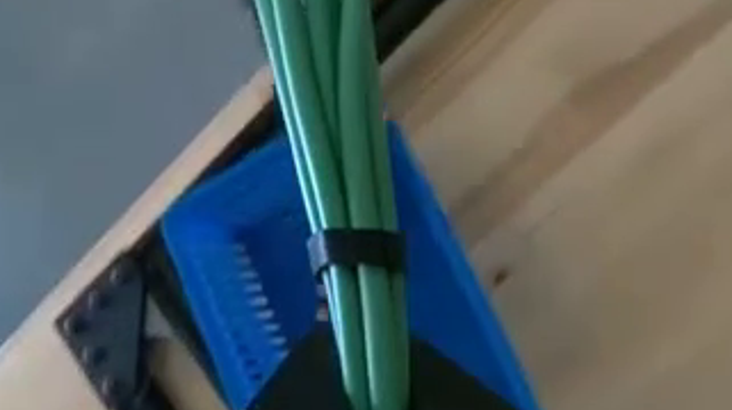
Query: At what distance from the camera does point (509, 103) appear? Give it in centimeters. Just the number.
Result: 35.2
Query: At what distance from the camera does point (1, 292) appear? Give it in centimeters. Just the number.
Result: 152.2
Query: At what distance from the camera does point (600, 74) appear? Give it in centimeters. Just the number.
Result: 34.0
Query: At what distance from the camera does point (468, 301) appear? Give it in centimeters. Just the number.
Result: 29.1
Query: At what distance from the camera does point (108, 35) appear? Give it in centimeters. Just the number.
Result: 151.8
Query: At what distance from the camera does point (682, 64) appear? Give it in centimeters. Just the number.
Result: 32.8
